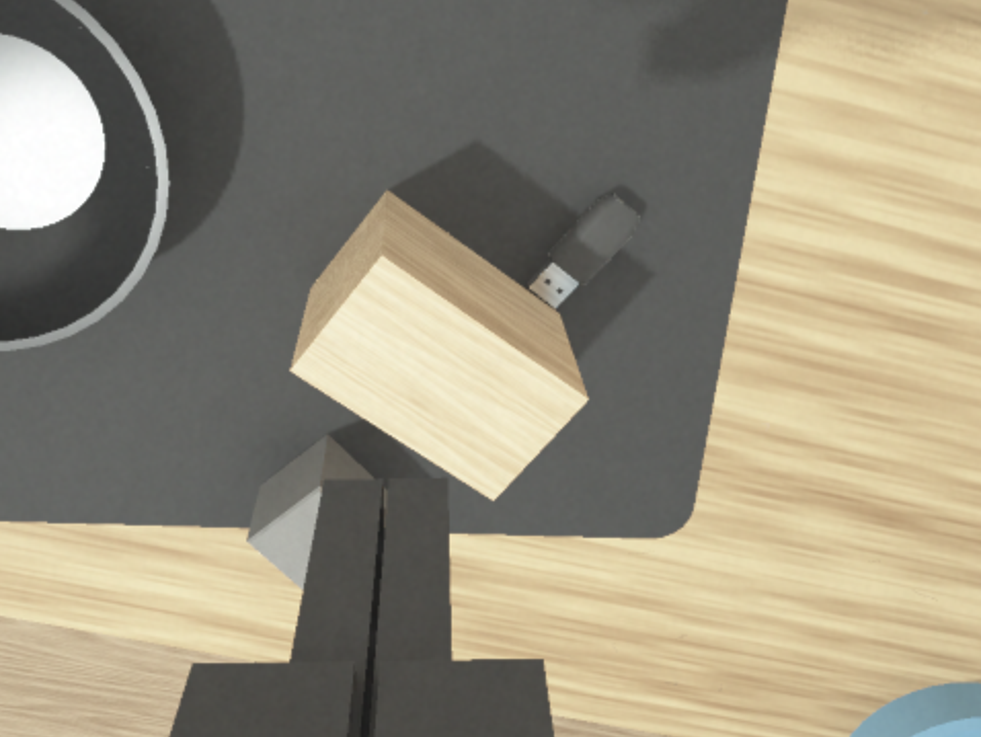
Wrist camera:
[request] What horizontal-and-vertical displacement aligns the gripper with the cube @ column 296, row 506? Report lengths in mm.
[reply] 37mm to the left; 90mm down
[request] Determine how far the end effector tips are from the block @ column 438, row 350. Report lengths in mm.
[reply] 102mm
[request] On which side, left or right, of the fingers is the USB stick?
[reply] Right
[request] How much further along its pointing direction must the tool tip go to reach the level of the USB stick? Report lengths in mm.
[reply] 149mm
